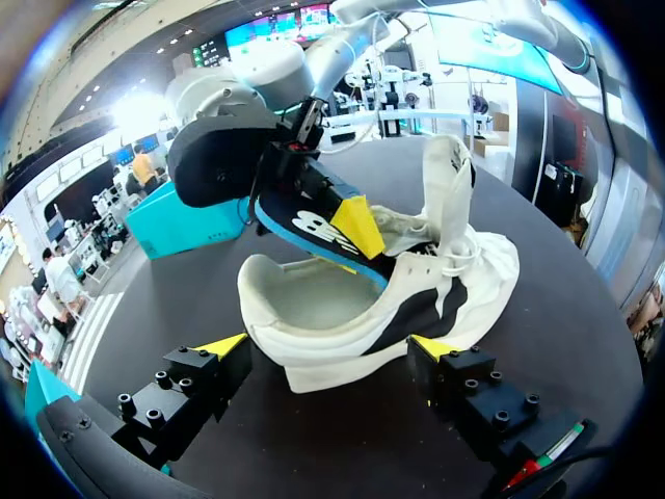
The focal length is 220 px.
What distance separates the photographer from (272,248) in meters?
0.359

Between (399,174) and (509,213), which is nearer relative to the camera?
(509,213)

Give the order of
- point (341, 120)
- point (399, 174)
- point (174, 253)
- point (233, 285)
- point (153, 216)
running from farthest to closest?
point (341, 120) → point (399, 174) → point (174, 253) → point (153, 216) → point (233, 285)

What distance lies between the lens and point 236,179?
150mm

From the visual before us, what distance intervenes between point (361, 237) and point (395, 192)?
0.346m

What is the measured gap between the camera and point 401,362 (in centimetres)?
18.0

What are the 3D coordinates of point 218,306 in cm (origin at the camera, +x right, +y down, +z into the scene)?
(-15.8, 7.2, 27.8)

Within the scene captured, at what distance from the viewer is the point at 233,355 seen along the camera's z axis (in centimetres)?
8.5

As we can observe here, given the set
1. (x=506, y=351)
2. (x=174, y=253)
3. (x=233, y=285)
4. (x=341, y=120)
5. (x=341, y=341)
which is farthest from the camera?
(x=341, y=120)

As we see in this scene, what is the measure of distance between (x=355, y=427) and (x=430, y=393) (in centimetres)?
11.1

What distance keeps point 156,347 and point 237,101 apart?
339 mm

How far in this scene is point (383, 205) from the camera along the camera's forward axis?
404 mm

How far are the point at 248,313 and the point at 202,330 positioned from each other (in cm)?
17.2

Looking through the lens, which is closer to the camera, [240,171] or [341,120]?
[240,171]

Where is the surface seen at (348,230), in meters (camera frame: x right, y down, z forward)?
(0.012, -0.016, 0.138)

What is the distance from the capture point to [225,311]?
26.9cm

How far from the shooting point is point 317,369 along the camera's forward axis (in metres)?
0.162

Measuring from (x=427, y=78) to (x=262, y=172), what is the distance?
3.066 metres

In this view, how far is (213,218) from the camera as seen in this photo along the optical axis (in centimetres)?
38.1

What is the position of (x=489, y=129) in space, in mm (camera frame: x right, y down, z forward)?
(1880, -1479, 1755)

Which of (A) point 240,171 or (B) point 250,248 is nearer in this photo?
(A) point 240,171

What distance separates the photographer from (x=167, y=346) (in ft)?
0.751

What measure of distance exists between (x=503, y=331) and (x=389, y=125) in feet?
10.766
